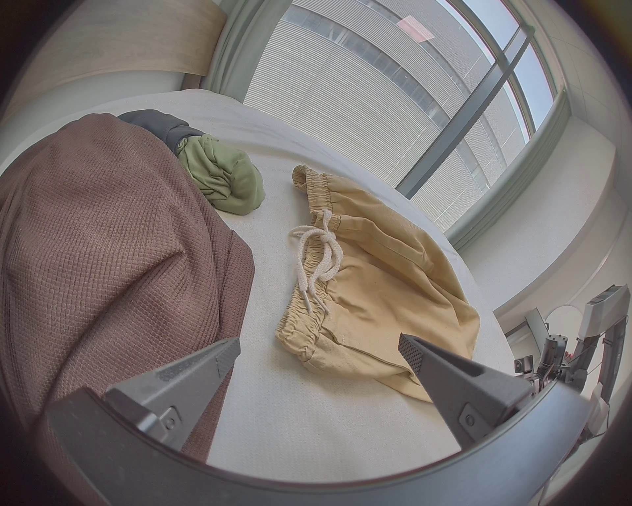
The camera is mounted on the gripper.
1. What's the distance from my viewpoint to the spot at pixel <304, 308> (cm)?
Around 13.0 cm.
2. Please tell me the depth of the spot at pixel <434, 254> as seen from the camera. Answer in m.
Somewhere near 0.214 m.
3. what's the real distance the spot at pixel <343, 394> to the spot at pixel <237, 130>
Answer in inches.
About 20.7 in, straight-line.
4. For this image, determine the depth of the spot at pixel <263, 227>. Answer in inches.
Maybe 7.5 in.
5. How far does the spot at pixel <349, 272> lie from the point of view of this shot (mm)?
That's 191 mm.
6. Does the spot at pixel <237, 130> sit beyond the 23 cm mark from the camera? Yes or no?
Yes.
